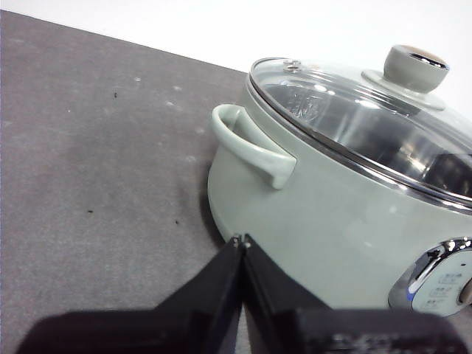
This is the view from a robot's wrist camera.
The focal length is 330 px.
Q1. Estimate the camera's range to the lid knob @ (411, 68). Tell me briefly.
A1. 251 millimeters from the camera.

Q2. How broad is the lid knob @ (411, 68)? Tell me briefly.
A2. Close to 31 millimeters.

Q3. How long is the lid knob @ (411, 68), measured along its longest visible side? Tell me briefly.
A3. About 45 millimeters, I think.

